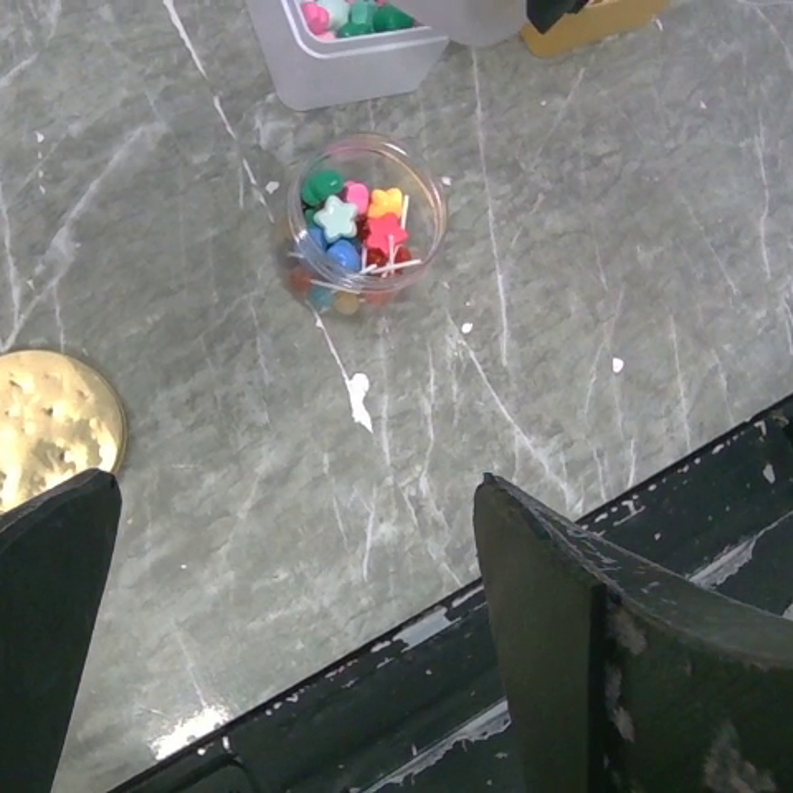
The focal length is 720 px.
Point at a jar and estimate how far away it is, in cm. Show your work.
Position in the image: (341, 284)
Opposite edges: (357, 312), (371, 134)
Span in the image = √((371 - 357)² + (312 - 134)²) = 179 px
Actual span ≈ 9.6 cm
Distance from the camera = focal length × actual span / span in the image = 720 × 9.6 / 179 = 38.6 cm
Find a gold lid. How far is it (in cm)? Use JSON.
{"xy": [33, 422], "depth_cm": 34.7}
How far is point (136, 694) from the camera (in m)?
0.351
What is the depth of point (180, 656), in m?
0.359
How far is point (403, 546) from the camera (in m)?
0.399
